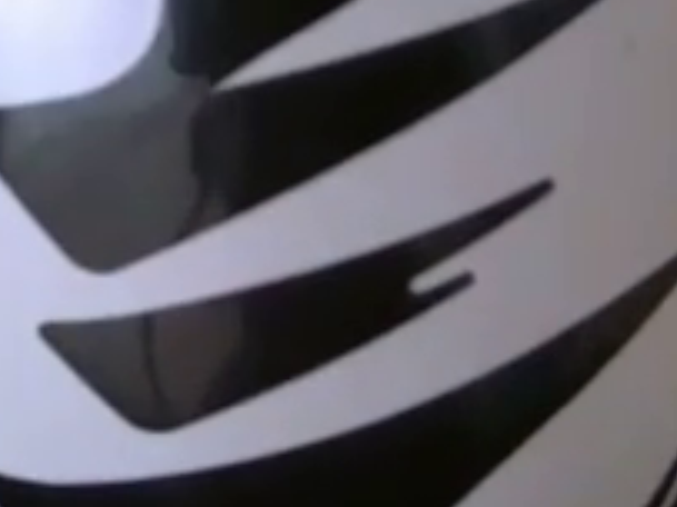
What's the z-distance of the spot at (261, 351) from the camera? About 61 millimetres.
How far would I have to move to get from the spot at (615, 205) to the spot at (151, 258) in a straight line? Estimated: 26 millimetres.
What is the distance between the camera and the spot at (151, 258)? The spot at (151, 258) sits about 59 millimetres away.
Work out how far the spot at (548, 341) is from the spot at (261, 351). approx 16 millimetres
If I'm looking through this camera, how far away is the spot at (448, 445)? The camera is 66 millimetres from the spot at (448, 445).
Tell me how far into the scene the spot at (548, 341) sits, measured from the camera. It's roughly 65 millimetres from the lens.
Calculate the distance from the spot at (625, 308) to the spot at (448, 445). Best guess: 13 millimetres.
